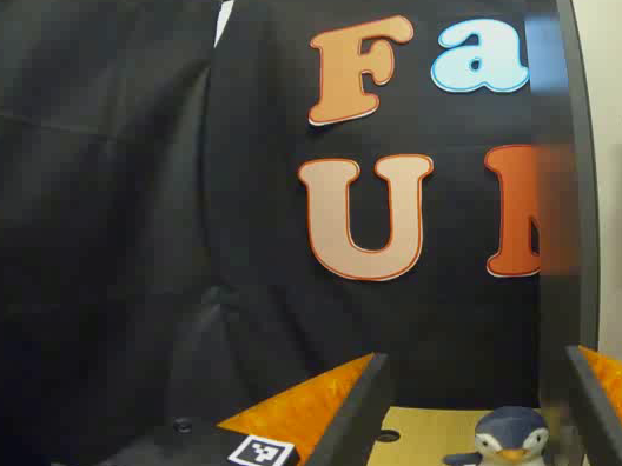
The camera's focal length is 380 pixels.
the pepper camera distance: Not found.
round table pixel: No round table in this image.
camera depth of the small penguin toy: 14.1 in.
